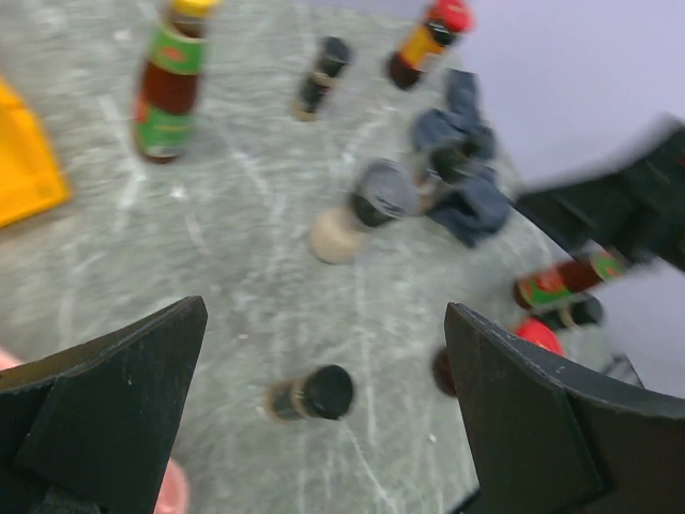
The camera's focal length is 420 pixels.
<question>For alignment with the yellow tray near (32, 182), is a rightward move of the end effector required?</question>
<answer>No.</answer>
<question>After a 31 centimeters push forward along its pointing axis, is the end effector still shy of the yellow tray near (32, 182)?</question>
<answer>No.</answer>
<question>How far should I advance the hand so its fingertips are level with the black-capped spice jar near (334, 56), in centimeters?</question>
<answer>38.6 centimeters.</answer>
